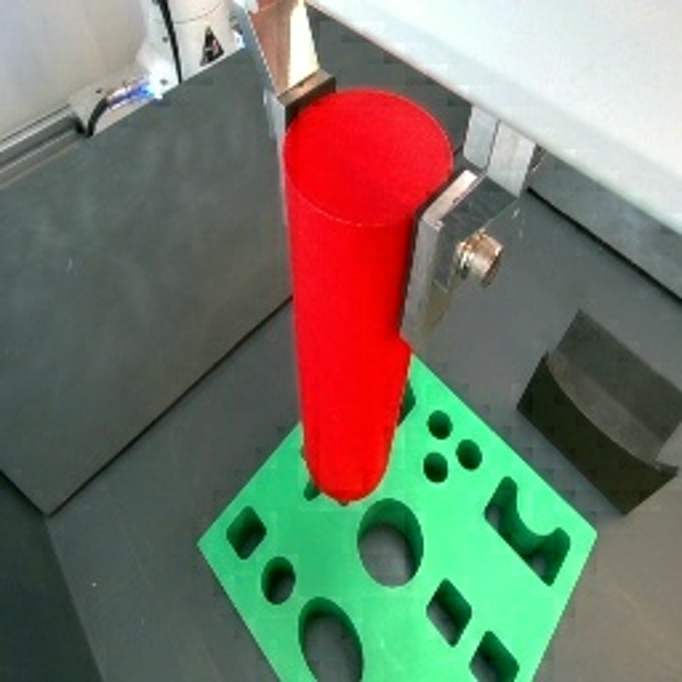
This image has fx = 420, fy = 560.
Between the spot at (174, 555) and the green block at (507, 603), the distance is 28.4 centimeters.
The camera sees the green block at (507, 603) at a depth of 31.0 centimeters.
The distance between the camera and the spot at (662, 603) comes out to 35.1 centimeters.
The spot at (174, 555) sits 37.8 centimeters from the camera.
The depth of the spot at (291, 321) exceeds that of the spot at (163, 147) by 7.6 centimeters.
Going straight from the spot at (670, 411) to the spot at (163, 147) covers 53.6 centimeters.
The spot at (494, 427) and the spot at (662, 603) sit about 16.9 centimeters from each other.
